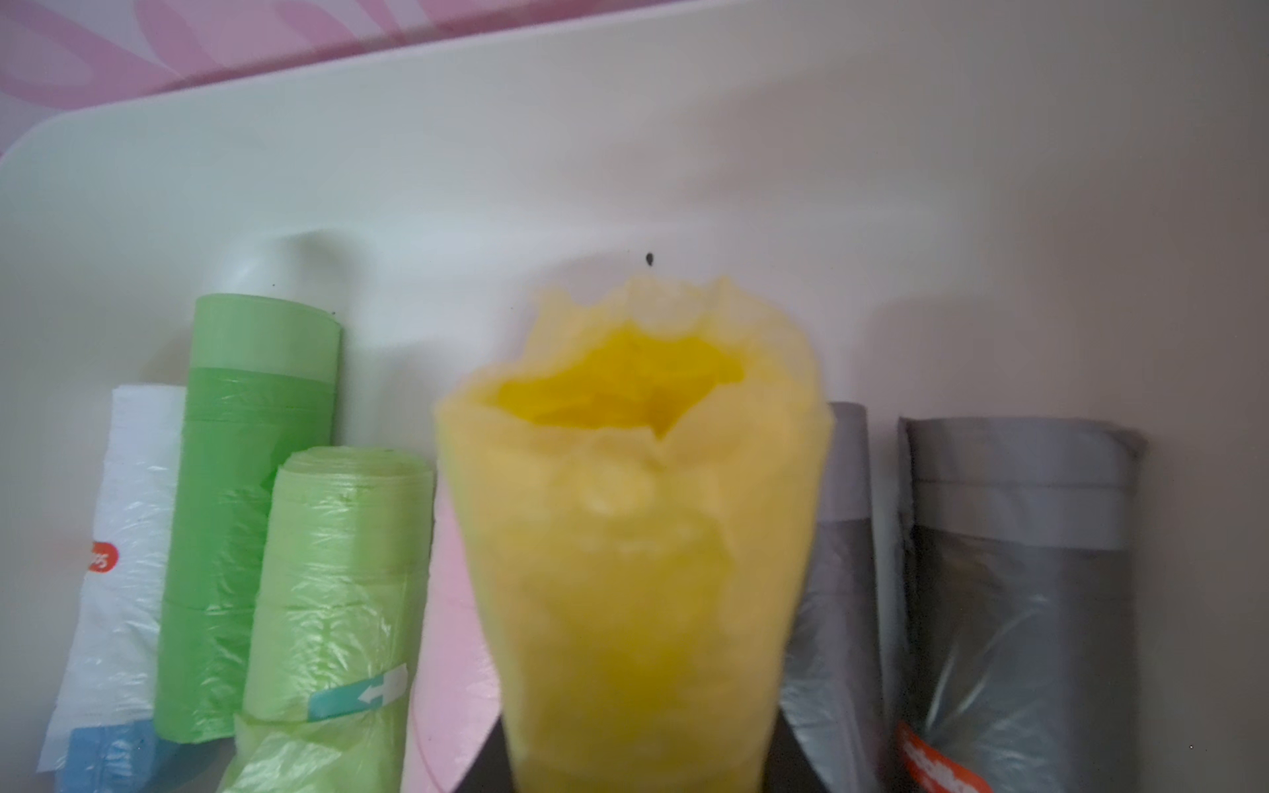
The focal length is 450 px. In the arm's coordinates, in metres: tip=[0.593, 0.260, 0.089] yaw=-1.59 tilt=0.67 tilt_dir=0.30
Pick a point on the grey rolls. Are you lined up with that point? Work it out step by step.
Grey rolls: at (1017, 603)
Spot straight below the gripper: (653, 618)
Gap right in the image ~ 0.084 m
Gap up in the image ~ 0.009 m
Image right, in the arm's axes = (cos(yaw), sin(yaw)) = (cos(-1.59), sin(-1.59)) = (-0.019, -1.000)
Image up, in the arm's axes = (-sin(yaw), cos(yaw)) = (1.000, -0.019)
Move = gap right * image right + gap up * image up = 0.084 * (-0.019, -1.000) + 0.009 * (1.000, -0.019) = (0.007, -0.084) m
New position = tip + move = (0.593, 0.260) + (0.007, -0.084) = (0.600, 0.176) m
Distance to move = sqrt(0.007**2 + (-0.084)**2) = 0.084 m
Lined up (within 0.02 m)? 0.084 >= 0.02, so no
